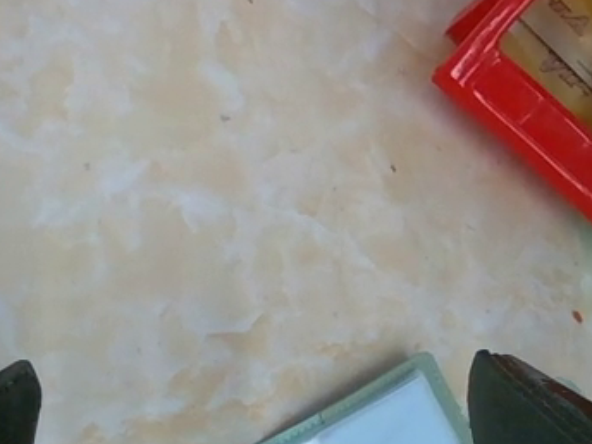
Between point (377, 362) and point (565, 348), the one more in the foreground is point (377, 362).
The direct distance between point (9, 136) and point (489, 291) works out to 22 centimetres.
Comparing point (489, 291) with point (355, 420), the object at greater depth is point (489, 291).
